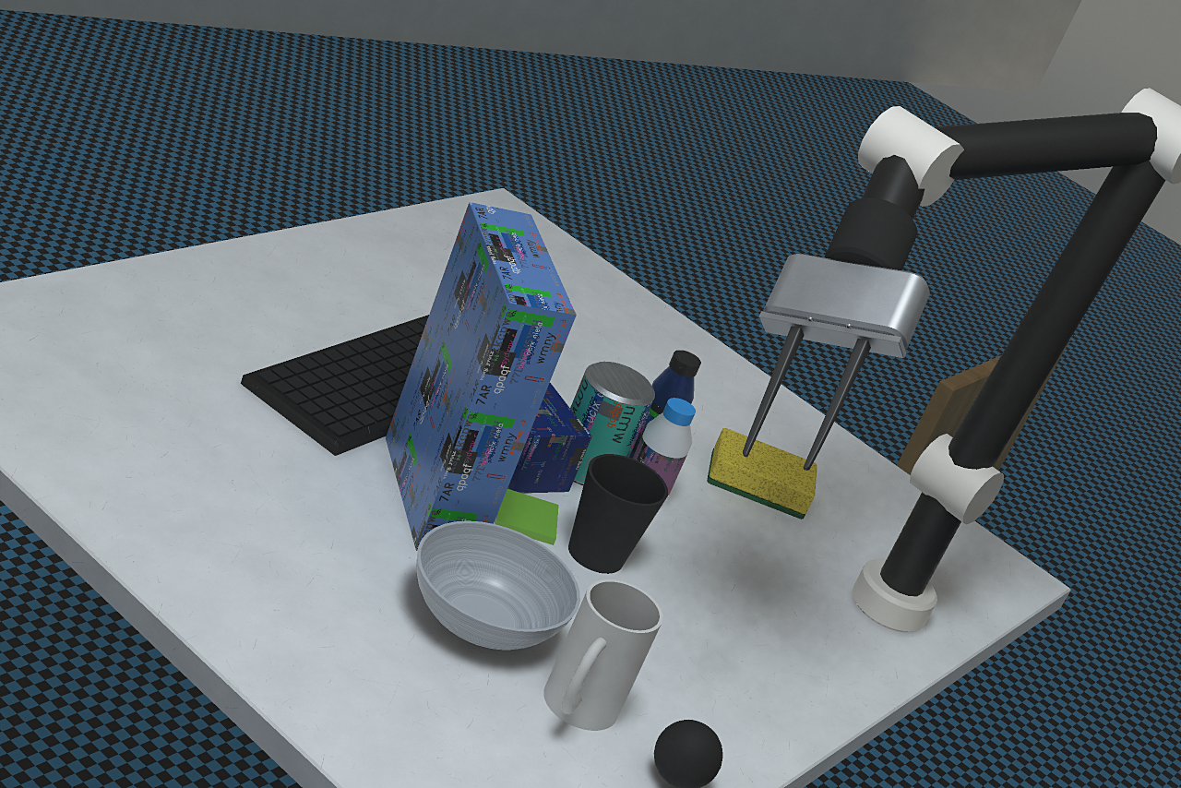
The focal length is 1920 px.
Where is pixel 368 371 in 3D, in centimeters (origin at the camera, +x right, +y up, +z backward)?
(-22.4, 2.3, -194.1)

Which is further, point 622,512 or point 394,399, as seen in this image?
point 394,399

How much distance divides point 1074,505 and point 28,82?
8.236ft

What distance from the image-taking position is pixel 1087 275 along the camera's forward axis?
1749 millimetres

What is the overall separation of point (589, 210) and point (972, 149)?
312.0 centimetres

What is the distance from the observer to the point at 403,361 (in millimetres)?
1986

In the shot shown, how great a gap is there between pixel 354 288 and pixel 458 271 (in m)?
0.388

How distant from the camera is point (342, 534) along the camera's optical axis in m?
1.722

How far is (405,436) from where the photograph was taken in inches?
71.63

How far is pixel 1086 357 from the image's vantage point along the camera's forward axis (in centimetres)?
504.2

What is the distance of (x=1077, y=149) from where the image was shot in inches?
65.70

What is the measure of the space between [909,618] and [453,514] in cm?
48.2

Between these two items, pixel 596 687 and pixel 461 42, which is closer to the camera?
pixel 596 687

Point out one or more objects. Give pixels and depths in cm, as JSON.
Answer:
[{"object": "mug", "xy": [602, 654], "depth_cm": 157.1}, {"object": "bowl", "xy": [495, 585], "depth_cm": 172.1}]

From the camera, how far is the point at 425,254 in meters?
2.240

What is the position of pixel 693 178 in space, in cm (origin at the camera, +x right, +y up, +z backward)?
(27.5, 57.6, -514.3)

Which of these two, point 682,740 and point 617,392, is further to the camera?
point 617,392

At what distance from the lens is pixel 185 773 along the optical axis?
8.728ft
